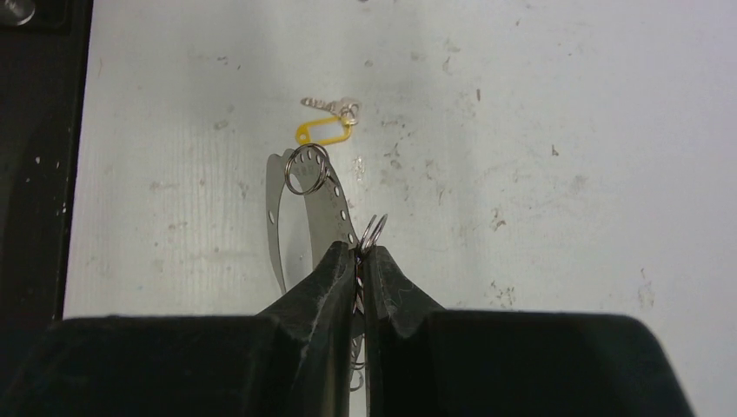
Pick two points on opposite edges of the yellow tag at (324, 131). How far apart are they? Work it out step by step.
True size ≈ 5.0 cm
Edges: (295, 138), (350, 126)
Size in pixels = √((350 − 295)² + (138 − 126)²) = 56 px
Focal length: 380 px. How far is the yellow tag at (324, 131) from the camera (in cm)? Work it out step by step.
Distance = focal length × true size / size in pixels = 380 × 5.0 / 56 = 33.9 cm
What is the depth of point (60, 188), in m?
0.290
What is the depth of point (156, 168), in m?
0.304
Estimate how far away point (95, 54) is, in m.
0.314
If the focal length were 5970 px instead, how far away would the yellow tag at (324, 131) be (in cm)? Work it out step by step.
Distance = focal length × true size / size in pixels = 5970 × 5.0 / 56 = 533.0 cm
